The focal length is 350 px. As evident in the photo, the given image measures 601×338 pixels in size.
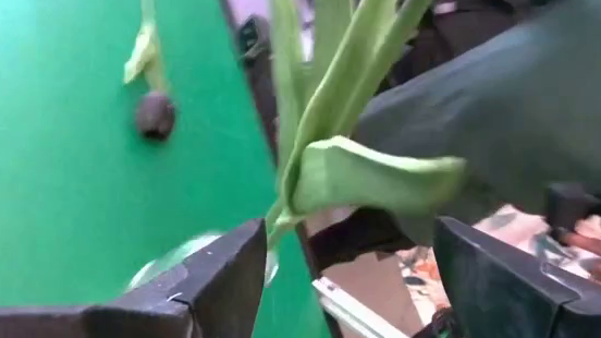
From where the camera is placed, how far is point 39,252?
236 mm

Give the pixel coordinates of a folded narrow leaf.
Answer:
(371, 178)

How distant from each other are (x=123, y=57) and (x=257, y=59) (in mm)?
169

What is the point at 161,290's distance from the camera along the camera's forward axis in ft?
0.208

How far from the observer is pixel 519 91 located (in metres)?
0.597

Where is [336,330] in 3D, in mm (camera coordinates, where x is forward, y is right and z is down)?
(369, 39, 171)

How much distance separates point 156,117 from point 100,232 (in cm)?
10.9

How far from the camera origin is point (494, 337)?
7.3 centimetres

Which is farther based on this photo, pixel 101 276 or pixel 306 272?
pixel 306 272

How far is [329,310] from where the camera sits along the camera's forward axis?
1.226 ft

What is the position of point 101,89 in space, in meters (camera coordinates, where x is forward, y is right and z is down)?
(0.319, -0.175, -0.070)

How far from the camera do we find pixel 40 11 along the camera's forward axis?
0.317 meters

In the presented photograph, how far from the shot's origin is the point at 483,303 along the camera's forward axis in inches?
3.00

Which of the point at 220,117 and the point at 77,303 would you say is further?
the point at 220,117

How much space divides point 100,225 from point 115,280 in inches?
1.69

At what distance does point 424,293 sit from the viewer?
6.184 ft

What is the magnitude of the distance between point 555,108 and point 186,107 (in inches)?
23.07

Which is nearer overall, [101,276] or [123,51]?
[101,276]
